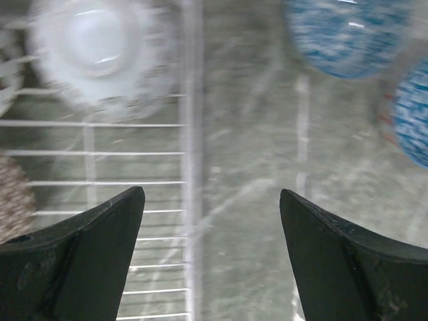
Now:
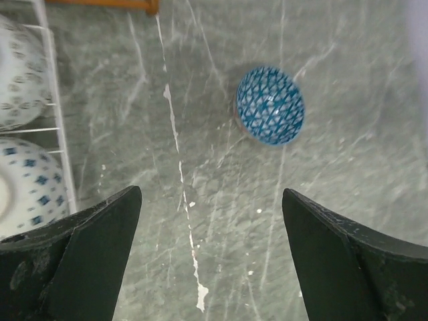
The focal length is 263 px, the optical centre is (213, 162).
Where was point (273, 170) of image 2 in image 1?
[414, 198]
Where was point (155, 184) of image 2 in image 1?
[268, 197]
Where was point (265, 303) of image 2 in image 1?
out of view
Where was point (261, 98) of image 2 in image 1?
out of view
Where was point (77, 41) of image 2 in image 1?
[203, 13]
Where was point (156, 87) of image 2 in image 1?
[289, 77]
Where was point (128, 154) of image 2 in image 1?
[244, 159]
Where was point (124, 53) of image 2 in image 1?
[255, 30]
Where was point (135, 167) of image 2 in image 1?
[249, 175]
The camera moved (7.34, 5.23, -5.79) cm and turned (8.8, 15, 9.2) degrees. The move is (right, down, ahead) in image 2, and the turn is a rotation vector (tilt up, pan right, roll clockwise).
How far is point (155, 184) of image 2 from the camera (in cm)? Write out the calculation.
In image 1: (268, 197)
Lens distortion: small
Corrected for the turn = (268, 197) rotated by (-8.8, -15, -9.2) degrees = (207, 234)
Parallax in x = 207 - 155 = 52 px
Pixels from centre = 207 - 213 = -6 px
Depth = (focal length · move right - pixels from centre · move ahead) / parallax = (263 · 7.34 - (-6) · (-5.79)) / 52 = (1930.42 - 34.74) / 52 = 1895.68 / 52 = 36.5 cm
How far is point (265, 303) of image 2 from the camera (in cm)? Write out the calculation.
In image 1: out of view, so can't triangulate
Estimated depth ≈ 40.4 cm
